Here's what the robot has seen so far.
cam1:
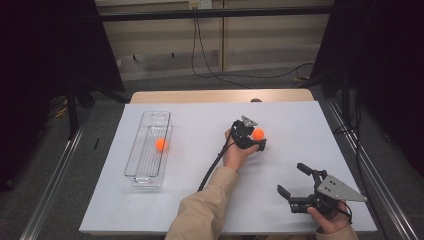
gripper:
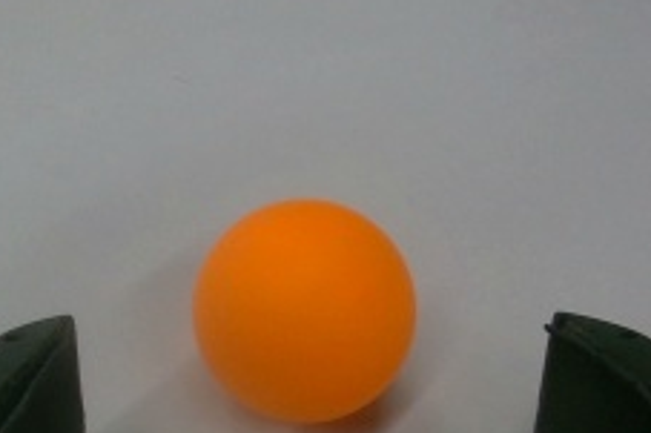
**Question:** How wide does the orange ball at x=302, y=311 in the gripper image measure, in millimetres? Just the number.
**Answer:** 37

